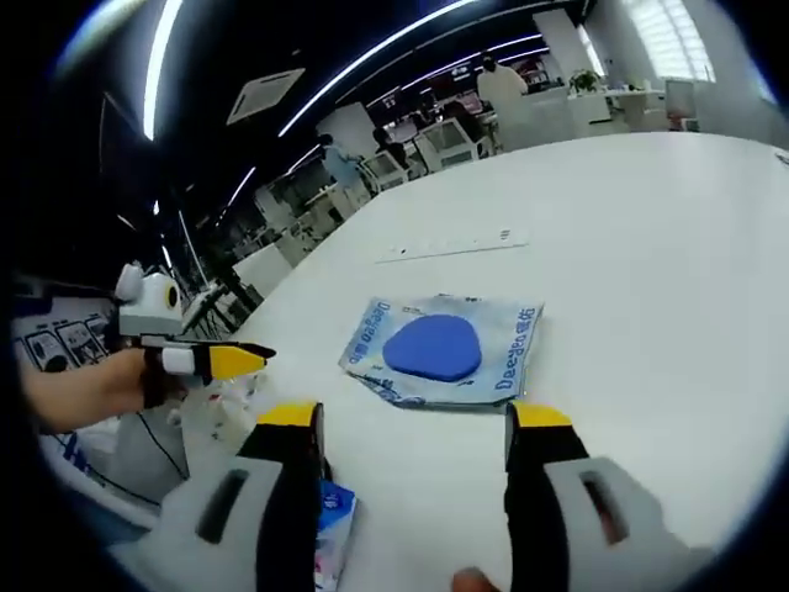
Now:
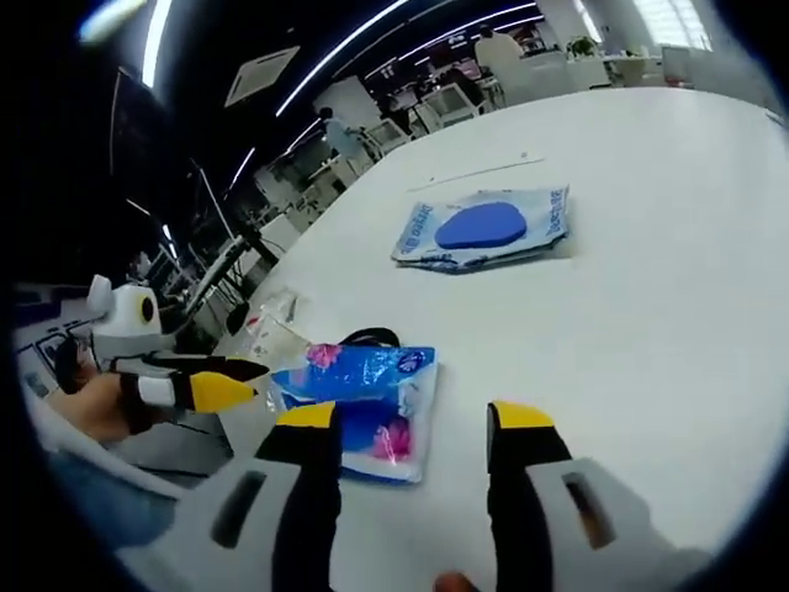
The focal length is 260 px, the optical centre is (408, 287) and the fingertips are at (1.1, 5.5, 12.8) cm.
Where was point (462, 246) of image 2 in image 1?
[408, 372]
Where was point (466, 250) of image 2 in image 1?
[411, 380]
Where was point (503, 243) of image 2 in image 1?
[451, 379]
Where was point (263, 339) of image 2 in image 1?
[218, 429]
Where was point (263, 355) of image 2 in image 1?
[220, 442]
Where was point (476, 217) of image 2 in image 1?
[429, 334]
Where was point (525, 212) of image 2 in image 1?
[484, 338]
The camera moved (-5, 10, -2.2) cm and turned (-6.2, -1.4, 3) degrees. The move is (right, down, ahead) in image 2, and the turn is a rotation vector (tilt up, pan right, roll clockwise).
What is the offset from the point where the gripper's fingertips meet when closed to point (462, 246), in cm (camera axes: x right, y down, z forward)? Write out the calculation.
Match in image 1: (408, 372)
Lens distortion: small
With the camera's turn undone = (408, 372) rotated by (6.2, 1.4, -3) degrees = (418, 342)
Parallax in y = 342 - 246 = 96 px
Pixels from centre = 342 - 287 = 55 px
Depth = (focal length · move down - pixels from centre · move ahead) / parallax = (260 · 10 - 55 · (-2.2)) / 96 = (2600 - (-121)) / 96 = 2721 / 96 = 28.3 cm
Right of the camera ≈ 6.1 cm
Down from the camera ≈ -4.6 cm
Offset = (right, down, depth) - fingertips = (6.1, -4.6, 28.3) - (1.1, 5.5, 12.8) = (5.0, -10.1, 15.5) cm
Would the fingertips close on that exact spot? no
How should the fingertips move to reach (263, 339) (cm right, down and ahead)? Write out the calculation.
Match in image 1: (218, 429)
Lens distortion: too large to triangulate
Depth by eye ≈ 26.8 cm
Right of the camera ≈ -17.2 cm
Down from the camera ≈ 6.2 cm
Offset = (right, down, depth) - fingertips = (-17.2, 6.2, 26.8) - (1.1, 5.5, 12.8) = (-18.3, 0.7, 14.0) cm
Would the fingertips close on that exact spot? no
